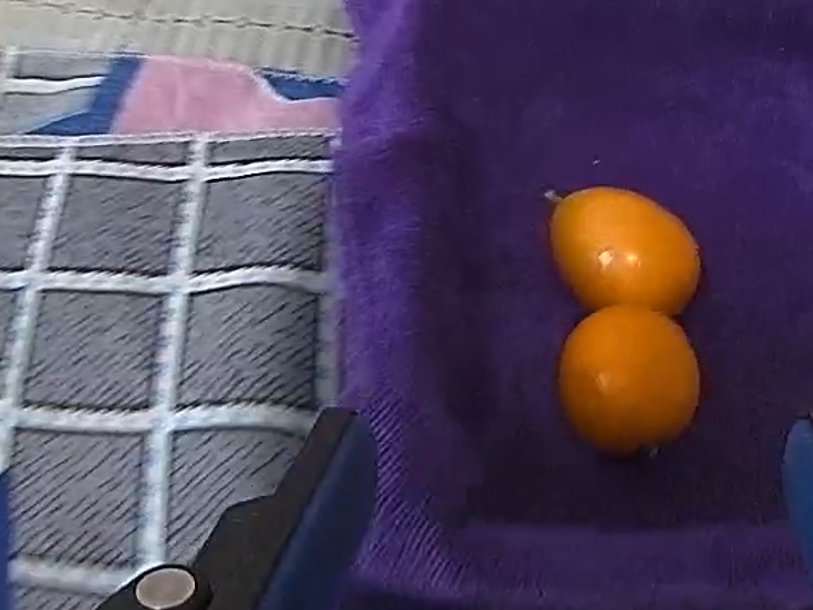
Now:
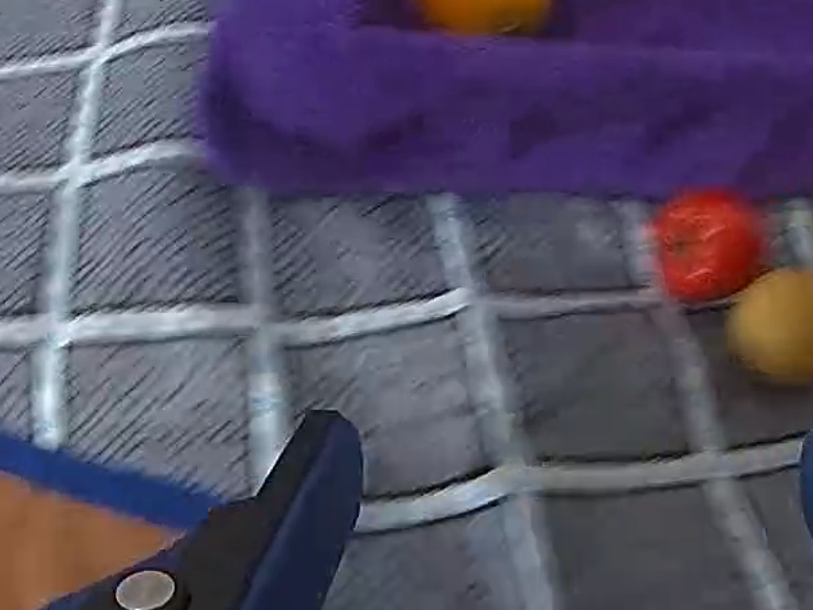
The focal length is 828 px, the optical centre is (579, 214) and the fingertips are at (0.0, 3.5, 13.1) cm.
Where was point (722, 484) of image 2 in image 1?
out of view
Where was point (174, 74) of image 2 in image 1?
[248, 477]
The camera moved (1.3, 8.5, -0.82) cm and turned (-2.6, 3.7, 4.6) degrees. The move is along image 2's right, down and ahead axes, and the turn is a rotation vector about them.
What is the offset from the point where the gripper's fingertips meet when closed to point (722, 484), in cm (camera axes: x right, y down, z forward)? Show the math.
In image 1: out of view, so can't triangulate
Depth by eye ≈ 14.5 cm
Right of the camera ≈ 2.6 cm
Down from the camera ≈ 5.0 cm
From the fingertips = (right, down, depth) − fingertips = (2.6, 5.0, 14.5) − (0.0, 3.5, 13.1) = (2.6, 1.5, 1.4) cm
Between the fingers? maybe
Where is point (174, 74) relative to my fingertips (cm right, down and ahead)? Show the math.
In image 1: (248, 477)
Lens distortion: too large to triangulate
Depth by eye ≈ 16.7 cm
Right of the camera ≈ -9.1 cm
Down from the camera ≈ -3.1 cm
From the fingertips = (right, down, depth) − fingertips = (-9.1, -3.1, 16.7) − (0.0, 3.5, 13.1) = (-9.1, -6.6, 3.6) cm
Between the fingers? no
